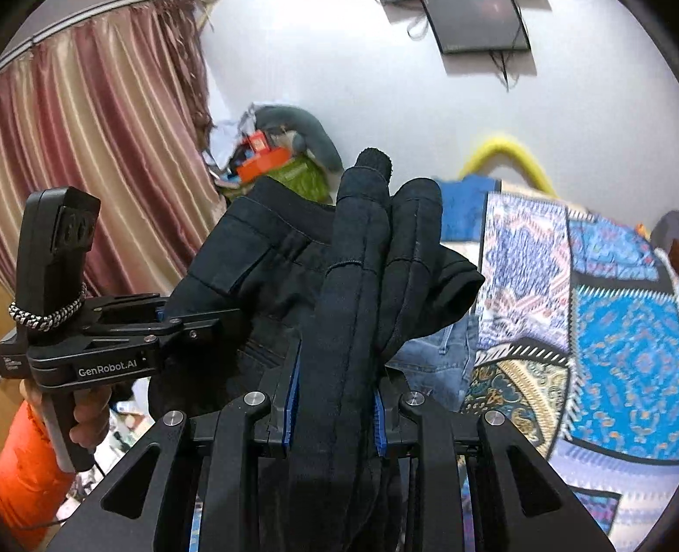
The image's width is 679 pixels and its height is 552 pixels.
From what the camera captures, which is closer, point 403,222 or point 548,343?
point 403,222

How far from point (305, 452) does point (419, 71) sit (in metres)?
1.326

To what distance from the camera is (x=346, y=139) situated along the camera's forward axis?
1.338m

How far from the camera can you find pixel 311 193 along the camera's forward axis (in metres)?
1.456

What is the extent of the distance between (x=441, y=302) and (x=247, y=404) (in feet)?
0.322

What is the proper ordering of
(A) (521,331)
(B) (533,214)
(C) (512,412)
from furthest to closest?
1. (B) (533,214)
2. (A) (521,331)
3. (C) (512,412)

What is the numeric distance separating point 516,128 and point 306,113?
103.9cm

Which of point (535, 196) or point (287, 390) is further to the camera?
point (535, 196)

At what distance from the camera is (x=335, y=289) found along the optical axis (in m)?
0.102

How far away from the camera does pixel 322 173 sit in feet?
4.991

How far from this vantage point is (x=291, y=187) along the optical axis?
1.338 m

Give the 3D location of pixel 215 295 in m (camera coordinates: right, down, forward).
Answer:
(-0.081, 0.013, 0.163)

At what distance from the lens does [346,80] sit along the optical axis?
1092 mm

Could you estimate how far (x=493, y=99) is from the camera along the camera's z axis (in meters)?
0.812

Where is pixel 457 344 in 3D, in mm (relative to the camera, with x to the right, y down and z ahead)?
(140, 79, 287)

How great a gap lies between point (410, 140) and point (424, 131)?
0.089 metres

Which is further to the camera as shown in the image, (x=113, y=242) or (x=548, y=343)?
(x=113, y=242)

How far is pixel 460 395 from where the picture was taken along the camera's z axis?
23.5 centimetres

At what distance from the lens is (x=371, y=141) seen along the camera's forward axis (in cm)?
127.3

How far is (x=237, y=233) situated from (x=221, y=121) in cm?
186.0

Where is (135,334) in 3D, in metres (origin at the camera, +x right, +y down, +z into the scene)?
(-0.111, 0.031, 0.112)

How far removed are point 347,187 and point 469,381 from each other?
23.7cm

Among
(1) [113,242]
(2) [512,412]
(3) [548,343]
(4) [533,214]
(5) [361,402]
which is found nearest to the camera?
(5) [361,402]
